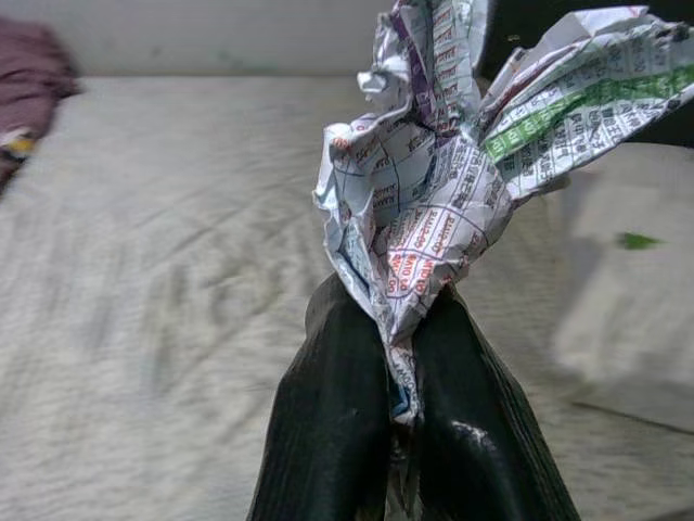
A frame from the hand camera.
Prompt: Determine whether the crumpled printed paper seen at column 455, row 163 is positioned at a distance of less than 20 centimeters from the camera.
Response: Yes.

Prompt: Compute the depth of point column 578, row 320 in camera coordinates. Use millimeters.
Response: Approx. 497 millimeters.

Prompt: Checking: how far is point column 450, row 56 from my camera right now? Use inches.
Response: Approx. 3.4 inches.

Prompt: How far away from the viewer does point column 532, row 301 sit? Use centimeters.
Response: Approx. 64.9 centimeters.

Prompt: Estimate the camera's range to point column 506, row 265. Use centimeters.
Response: Approx. 71.2 centimeters.

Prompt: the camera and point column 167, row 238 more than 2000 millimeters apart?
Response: No.

